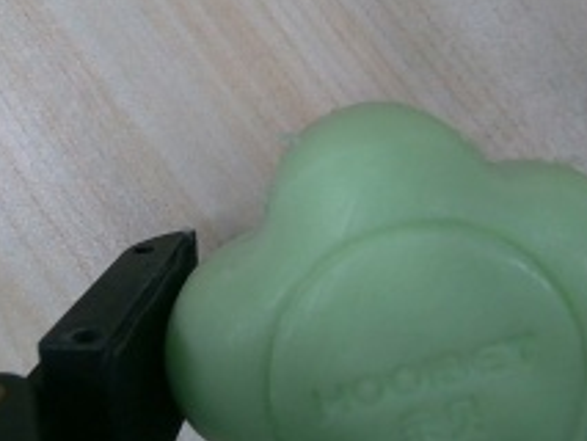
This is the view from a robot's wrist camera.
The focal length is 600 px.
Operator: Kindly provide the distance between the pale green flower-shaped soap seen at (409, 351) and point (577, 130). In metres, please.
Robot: Looks like 0.065 m.
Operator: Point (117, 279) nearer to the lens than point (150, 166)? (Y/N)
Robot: Y
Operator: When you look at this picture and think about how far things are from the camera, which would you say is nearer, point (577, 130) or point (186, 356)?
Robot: Point (186, 356) is nearer.
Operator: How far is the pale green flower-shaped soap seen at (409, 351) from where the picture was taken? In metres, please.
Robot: It's 0.063 m away.
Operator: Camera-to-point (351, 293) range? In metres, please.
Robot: 0.063 m or so.
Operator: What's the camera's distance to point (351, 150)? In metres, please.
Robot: It's about 0.067 m away.
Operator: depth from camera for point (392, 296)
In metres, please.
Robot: It's about 0.063 m away.
